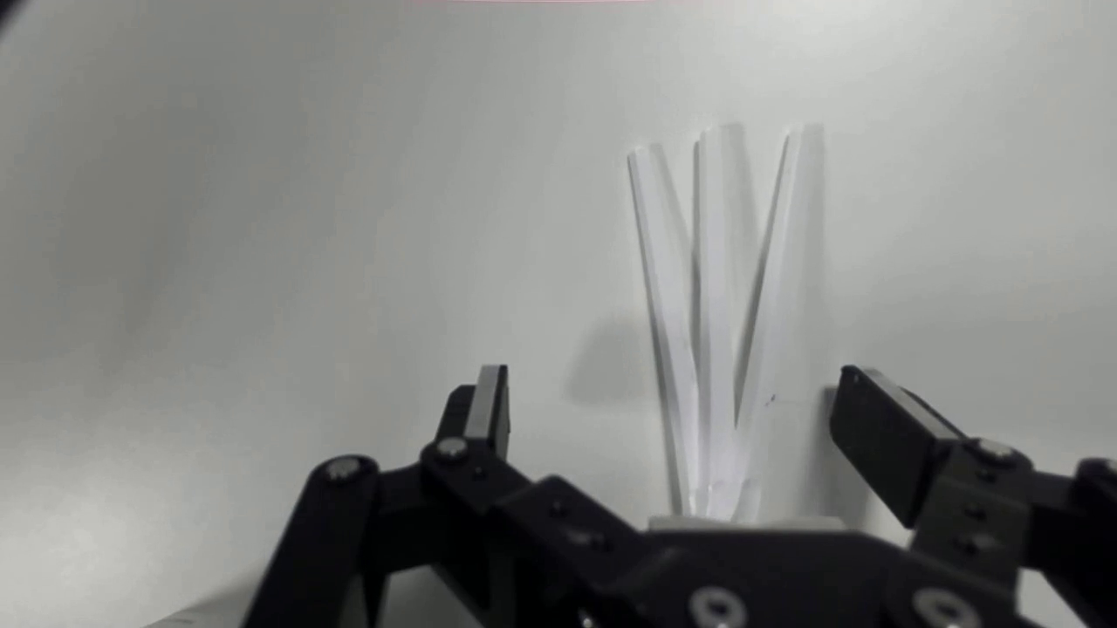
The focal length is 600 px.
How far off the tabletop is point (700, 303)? 0.000 m
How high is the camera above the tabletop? 0.172 m
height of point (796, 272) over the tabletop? 0.000 m
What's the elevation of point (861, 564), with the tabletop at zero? 0.083 m
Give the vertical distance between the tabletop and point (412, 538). 0.069 m
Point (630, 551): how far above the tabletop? 0.090 m
